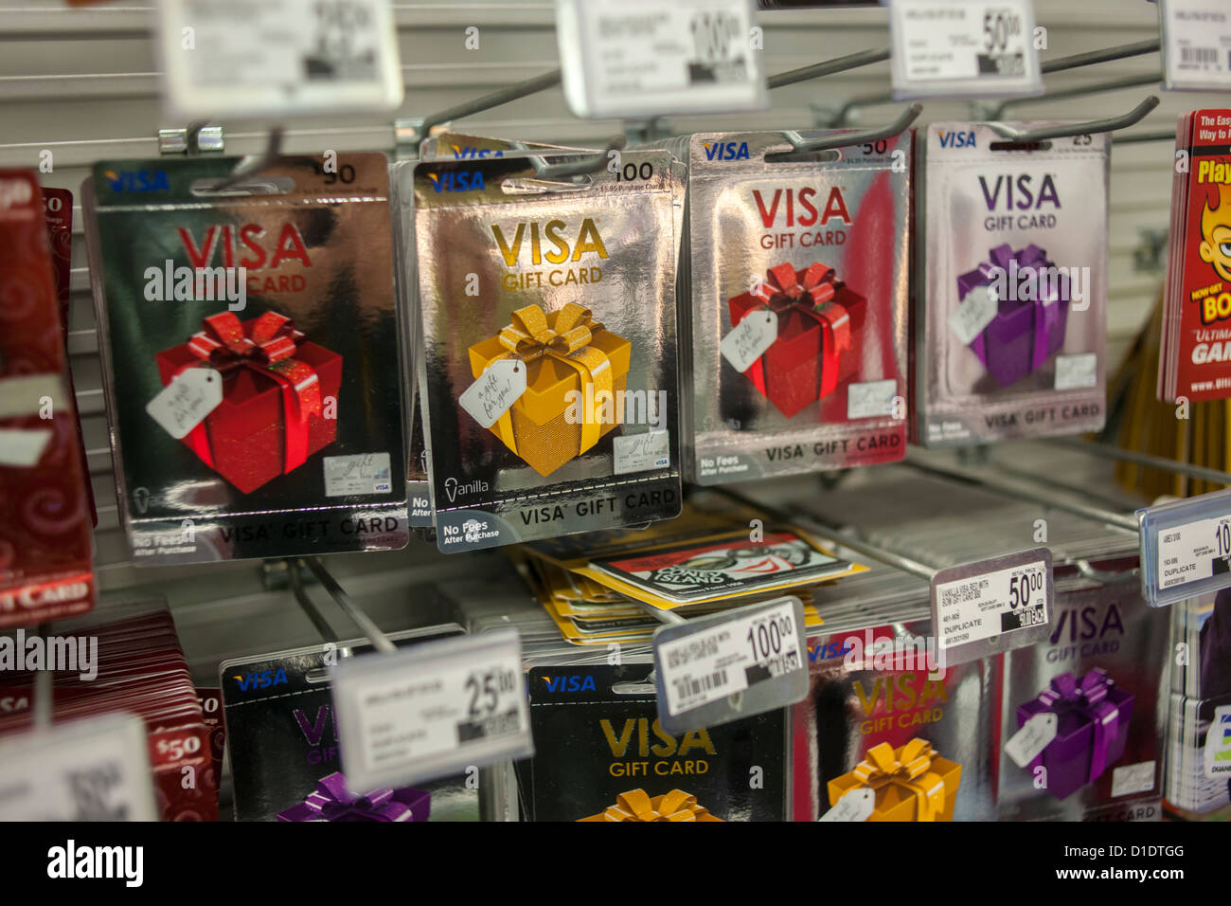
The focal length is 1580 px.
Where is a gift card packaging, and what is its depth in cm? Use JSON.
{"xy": [251, 357], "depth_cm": 52.5}
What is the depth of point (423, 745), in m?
0.47
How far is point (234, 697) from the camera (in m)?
0.55
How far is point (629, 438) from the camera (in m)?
0.57
